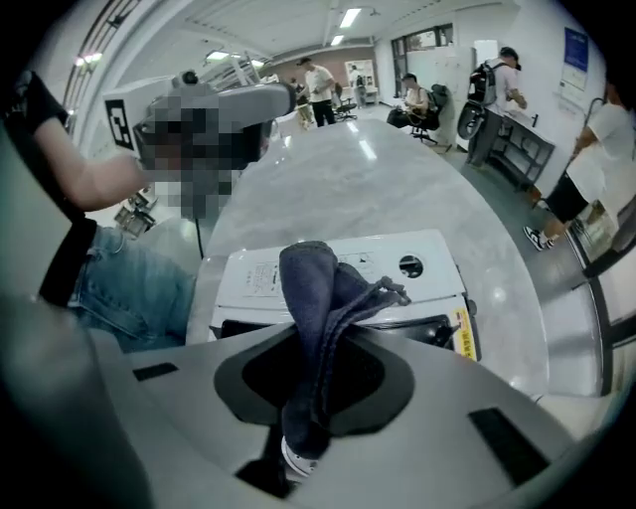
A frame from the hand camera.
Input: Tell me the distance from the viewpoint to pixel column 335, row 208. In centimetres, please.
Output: about 30.6 cm
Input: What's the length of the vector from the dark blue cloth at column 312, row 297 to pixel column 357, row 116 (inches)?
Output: about 204.7 in
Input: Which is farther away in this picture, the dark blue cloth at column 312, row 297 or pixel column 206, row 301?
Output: pixel column 206, row 301
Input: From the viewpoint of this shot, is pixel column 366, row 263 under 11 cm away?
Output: no
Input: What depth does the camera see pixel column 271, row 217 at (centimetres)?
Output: about 33.8 cm
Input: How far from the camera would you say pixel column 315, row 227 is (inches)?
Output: about 11.4 in
